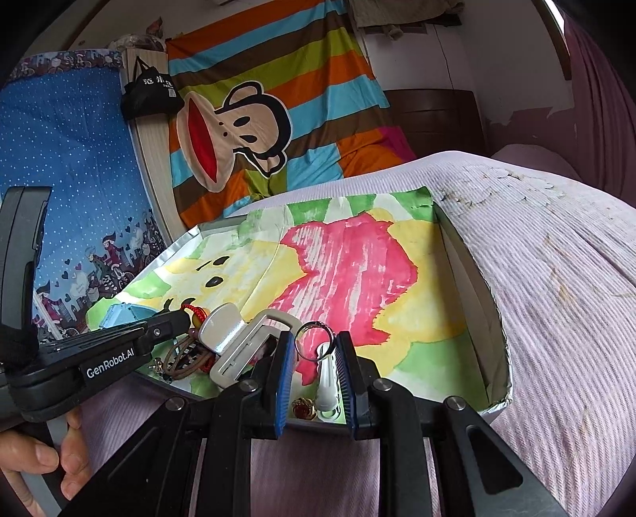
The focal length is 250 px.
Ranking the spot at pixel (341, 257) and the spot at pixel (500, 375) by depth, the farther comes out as the spot at pixel (341, 257).
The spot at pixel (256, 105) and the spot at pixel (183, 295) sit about 138.2cm from each other.
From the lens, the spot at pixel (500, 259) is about 16.1cm away.
